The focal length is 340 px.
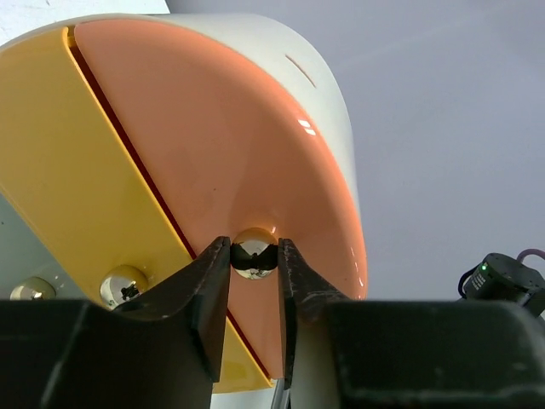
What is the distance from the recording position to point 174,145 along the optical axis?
137mm

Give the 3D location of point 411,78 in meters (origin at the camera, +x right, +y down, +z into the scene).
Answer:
(0.249, -0.220, 0.567)

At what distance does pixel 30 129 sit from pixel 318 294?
140mm

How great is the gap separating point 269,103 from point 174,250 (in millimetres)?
84

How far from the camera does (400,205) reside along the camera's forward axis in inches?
26.62

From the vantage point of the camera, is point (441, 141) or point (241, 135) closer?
point (241, 135)

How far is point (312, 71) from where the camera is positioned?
19.5 centimetres

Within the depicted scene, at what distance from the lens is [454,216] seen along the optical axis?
658 millimetres

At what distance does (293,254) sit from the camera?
0.391 feet

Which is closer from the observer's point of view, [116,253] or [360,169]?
[116,253]

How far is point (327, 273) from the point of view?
0.156m

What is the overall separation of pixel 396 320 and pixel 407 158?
65.8cm

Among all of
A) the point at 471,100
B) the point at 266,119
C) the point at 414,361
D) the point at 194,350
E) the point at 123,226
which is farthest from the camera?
the point at 471,100

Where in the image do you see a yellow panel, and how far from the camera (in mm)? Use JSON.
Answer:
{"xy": [77, 170], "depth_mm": 149}

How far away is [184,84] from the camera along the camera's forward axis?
124 millimetres

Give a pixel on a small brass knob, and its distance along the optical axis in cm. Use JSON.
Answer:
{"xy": [255, 258], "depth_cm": 14.1}

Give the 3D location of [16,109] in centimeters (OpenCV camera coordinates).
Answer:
(-10.5, -4.1, 13.8)

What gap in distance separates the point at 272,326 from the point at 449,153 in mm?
564

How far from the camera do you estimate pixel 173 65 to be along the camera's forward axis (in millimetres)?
121
